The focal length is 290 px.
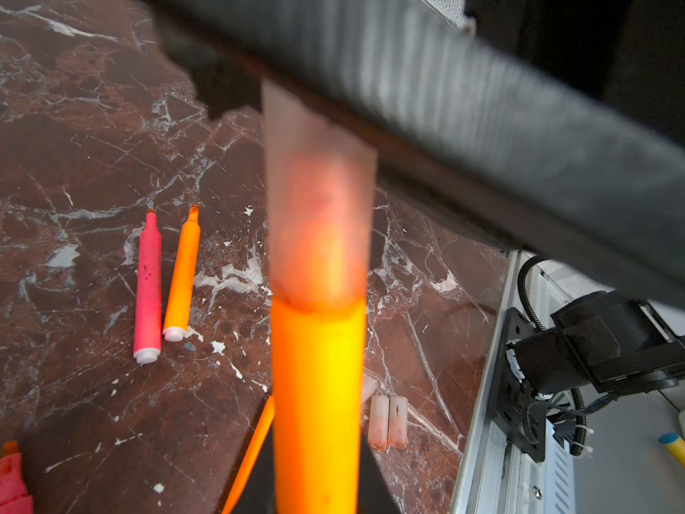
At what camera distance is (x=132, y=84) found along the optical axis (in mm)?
312

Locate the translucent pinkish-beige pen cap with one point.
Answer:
[319,187]

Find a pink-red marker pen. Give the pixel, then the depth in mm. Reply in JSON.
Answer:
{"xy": [148, 285], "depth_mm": 198}

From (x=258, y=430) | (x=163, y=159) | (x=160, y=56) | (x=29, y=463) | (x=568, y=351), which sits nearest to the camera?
(x=29, y=463)

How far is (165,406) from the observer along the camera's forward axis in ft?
0.585

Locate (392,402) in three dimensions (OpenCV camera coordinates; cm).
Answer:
(4.4, 12.2, 26.5)

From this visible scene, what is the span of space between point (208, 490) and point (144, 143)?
319mm

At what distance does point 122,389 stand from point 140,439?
31 millimetres

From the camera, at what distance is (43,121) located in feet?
0.762

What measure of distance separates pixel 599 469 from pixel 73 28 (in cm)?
79.2

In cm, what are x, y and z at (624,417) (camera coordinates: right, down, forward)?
(42.1, 22.6, 47.5)

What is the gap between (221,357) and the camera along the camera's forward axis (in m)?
0.212

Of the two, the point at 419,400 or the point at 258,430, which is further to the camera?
the point at 419,400

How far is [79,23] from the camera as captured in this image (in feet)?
1.042

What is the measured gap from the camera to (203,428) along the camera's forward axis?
184 millimetres

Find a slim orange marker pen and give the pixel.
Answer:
[317,401]

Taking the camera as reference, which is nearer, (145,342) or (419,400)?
(145,342)

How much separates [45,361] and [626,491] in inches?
23.56

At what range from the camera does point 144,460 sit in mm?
160

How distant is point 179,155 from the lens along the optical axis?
0.962 ft
